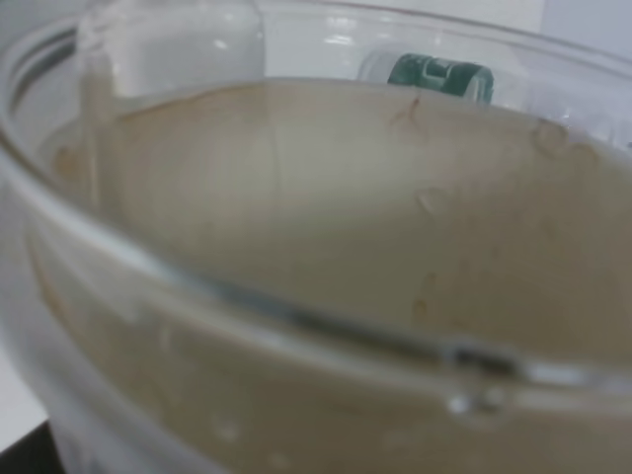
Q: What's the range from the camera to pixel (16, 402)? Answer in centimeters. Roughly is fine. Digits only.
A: 18
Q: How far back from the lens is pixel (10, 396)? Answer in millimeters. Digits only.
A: 178
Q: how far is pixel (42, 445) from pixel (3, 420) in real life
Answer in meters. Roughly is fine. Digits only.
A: 0.12
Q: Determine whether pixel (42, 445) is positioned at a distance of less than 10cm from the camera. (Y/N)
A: Y
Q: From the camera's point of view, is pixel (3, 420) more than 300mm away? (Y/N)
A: N
